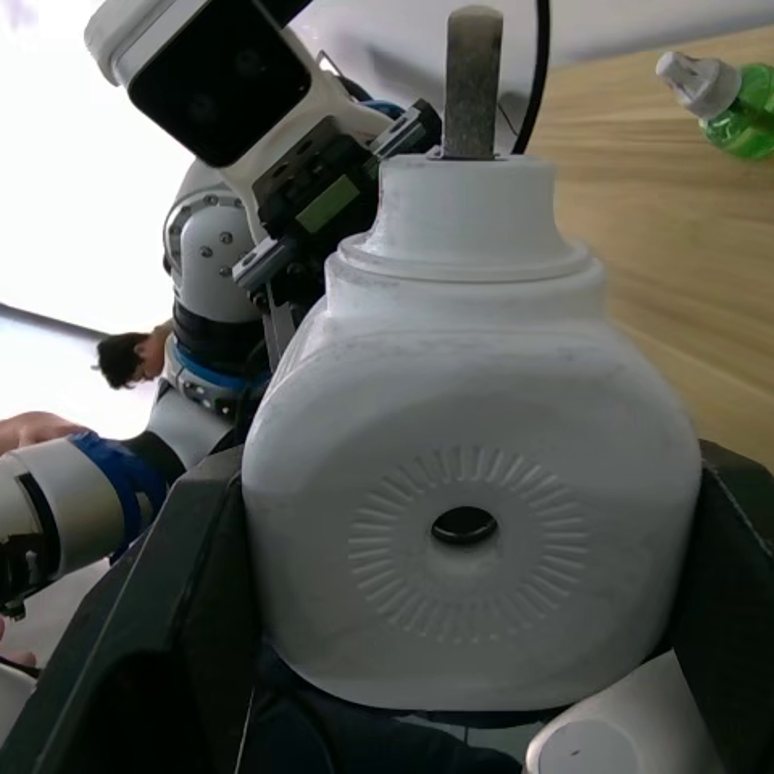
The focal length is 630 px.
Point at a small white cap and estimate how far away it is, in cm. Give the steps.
Pixel: (707, 84)
Opposite edges: (664, 55), (731, 103)
Apparent span = sqrt((731 - 664)^2 + (103 - 55)^2) = 82 px
Real span ≈ 4.4 cm
Depth = focal length * real span / apparent span = 630 * 4.4 / 82 = 33.8 cm
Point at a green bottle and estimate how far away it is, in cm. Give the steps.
Pixel: (749, 105)
Opposite edges: (721, 149), (732, 68)
Apparent span = sqrt((732 - 721)^2 + (149 - 68)^2) = 82 px
Real span ≈ 4.3 cm
Depth = focal length * real span / apparent span = 630 * 4.3 / 82 = 33.0 cm
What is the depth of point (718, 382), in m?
0.329
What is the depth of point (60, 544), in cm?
28.0
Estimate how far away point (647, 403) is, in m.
0.071
